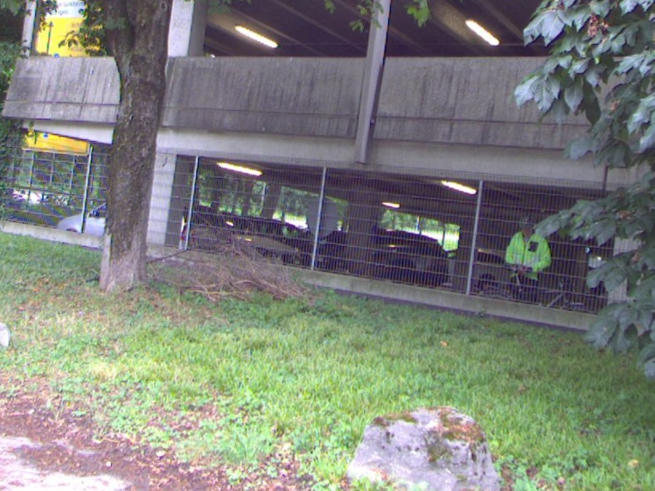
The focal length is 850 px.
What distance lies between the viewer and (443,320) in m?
9.89

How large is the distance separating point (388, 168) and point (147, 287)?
16.1ft

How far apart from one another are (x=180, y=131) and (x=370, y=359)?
872cm

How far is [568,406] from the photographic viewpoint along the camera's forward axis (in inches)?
243

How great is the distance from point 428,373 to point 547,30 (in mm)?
3125

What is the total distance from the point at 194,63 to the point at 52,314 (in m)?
7.53

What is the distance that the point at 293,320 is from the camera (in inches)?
328

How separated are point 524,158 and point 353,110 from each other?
2.67 meters

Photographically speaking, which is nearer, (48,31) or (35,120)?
(35,120)

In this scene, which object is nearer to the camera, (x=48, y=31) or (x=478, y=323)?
(x=478, y=323)

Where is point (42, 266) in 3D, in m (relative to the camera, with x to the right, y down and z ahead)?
(-3.70, 0.26, 10.90)

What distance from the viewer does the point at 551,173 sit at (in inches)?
447

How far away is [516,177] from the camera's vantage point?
38.0ft

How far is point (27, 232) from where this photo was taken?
16026 millimetres

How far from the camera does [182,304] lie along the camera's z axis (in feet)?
28.5

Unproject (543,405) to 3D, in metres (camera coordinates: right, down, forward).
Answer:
(1.50, 1.07, 5.97)

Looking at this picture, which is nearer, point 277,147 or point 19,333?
point 19,333

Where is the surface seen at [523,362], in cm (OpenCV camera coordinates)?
(168, 97, 737)

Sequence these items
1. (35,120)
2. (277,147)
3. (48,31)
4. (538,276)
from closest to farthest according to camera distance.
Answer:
(538,276), (277,147), (35,120), (48,31)

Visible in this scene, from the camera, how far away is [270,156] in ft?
44.5

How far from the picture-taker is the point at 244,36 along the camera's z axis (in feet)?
63.6

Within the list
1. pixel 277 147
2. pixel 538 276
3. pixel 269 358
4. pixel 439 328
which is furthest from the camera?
pixel 277 147

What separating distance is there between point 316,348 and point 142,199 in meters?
2.82
